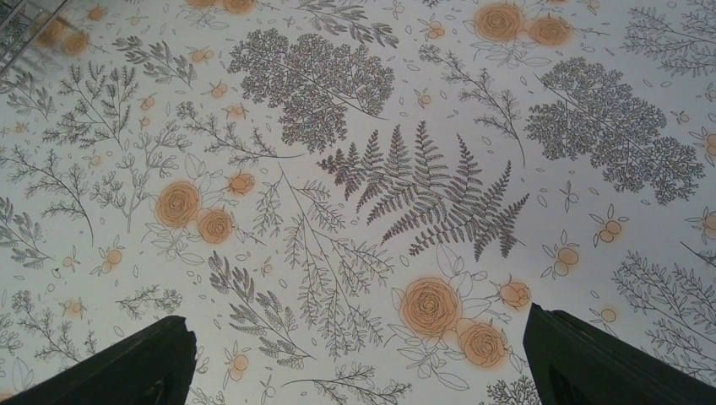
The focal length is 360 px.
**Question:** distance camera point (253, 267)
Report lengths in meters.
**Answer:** 0.272 m.

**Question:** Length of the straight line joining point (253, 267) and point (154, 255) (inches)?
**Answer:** 3.3 in.

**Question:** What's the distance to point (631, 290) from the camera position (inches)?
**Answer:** 9.2 in.

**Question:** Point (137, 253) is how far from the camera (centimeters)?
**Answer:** 28.9 cm.

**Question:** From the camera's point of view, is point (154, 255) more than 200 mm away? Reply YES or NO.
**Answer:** YES.

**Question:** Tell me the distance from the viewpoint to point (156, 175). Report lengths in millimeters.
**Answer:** 306 mm.

